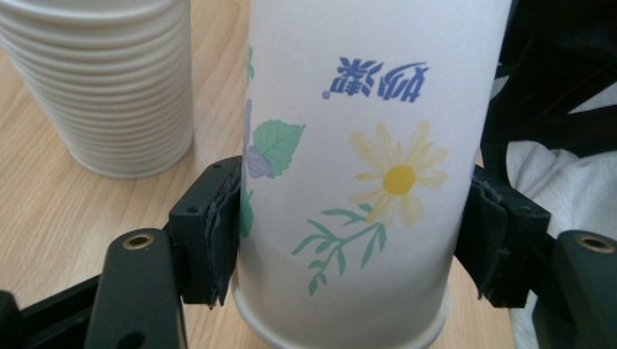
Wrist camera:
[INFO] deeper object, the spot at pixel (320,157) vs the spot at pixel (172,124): the spot at pixel (172,124)
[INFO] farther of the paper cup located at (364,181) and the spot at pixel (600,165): the spot at pixel (600,165)
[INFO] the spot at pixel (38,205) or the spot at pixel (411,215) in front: the spot at pixel (411,215)
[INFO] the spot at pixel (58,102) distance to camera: 0.133 metres
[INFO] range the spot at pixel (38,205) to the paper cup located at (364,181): 0.182 metres
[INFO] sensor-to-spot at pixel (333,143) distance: 0.062 metres
